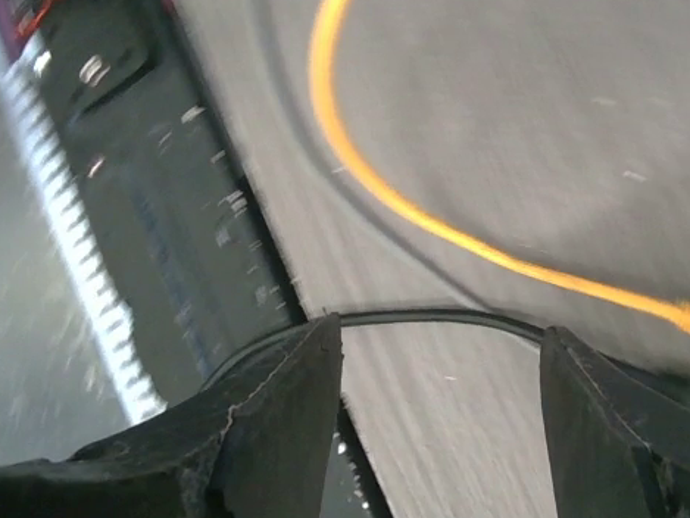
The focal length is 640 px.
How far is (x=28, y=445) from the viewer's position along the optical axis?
43.6 centimetres

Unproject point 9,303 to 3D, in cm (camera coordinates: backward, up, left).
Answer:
(-43.7, -2.9, 20.8)

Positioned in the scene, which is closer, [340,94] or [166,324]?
[340,94]

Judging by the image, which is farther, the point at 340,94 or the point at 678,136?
the point at 340,94

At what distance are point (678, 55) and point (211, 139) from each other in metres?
0.237

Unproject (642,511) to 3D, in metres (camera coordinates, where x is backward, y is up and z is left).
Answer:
(-0.064, -0.027, -0.032)

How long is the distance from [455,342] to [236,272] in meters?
0.127

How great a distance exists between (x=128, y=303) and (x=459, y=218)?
0.676ft

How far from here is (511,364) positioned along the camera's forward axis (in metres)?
0.285

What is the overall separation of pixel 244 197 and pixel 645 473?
305mm

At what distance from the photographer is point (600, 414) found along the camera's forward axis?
85 millimetres

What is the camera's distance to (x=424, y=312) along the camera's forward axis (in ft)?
0.991

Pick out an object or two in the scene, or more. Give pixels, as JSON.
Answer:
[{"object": "black cable", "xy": [439, 317]}]

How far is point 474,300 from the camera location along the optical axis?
291mm

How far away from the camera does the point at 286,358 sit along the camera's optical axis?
0.387ft

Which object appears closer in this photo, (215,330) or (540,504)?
(540,504)

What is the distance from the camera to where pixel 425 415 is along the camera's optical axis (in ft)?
1.007

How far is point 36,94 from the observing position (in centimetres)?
41.2
